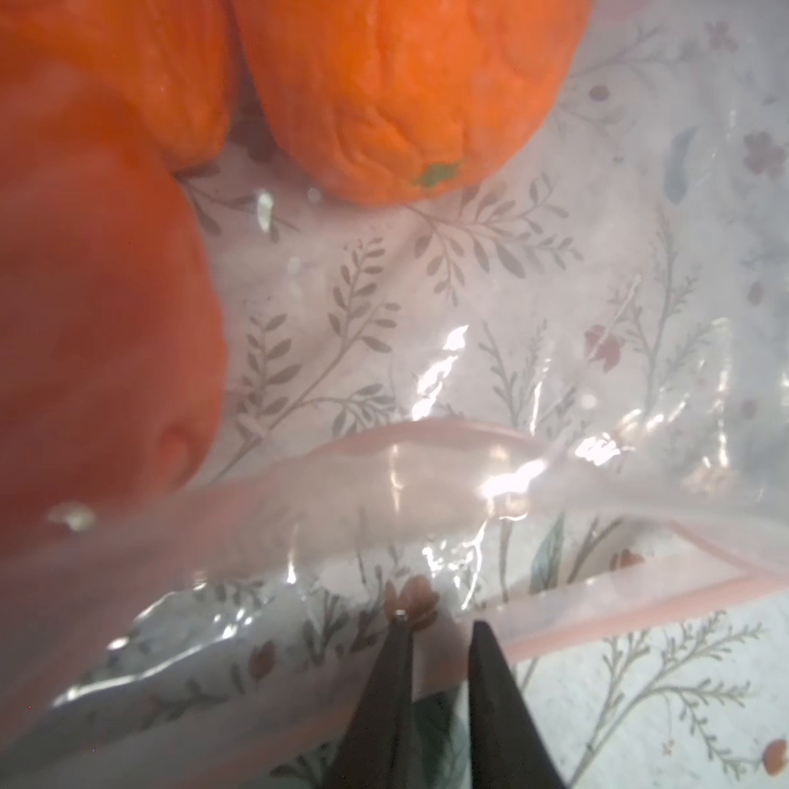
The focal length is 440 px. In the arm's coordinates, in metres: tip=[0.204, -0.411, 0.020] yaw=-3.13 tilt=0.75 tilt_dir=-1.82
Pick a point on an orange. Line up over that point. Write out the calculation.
Orange: at (405, 91)
Spot straight below the gripper: (433, 637)
Gap right in the image ≈ -0.015 m
Gap up in the image ≈ 0.096 m
Image right, in the arm's axes = (cos(yaw), sin(yaw)) = (cos(-3.13), sin(-3.13)) = (-1.000, -0.012)
Image up, in the arm's axes = (-sin(yaw), cos(yaw)) = (0.012, -1.000)
Move = gap right × image right + gap up × image up = -0.015 × (-1.000, -0.012) + 0.096 × (0.012, -1.000) = (0.016, -0.096) m
New position = tip + move = (0.204, -0.411) + (0.016, -0.096) = (0.220, -0.507) m
Distance to move = √(0.016² + (-0.096)²) = 0.097 m
Already lined up (within 0.02 m)? 0.097 ≥ 0.02, so no
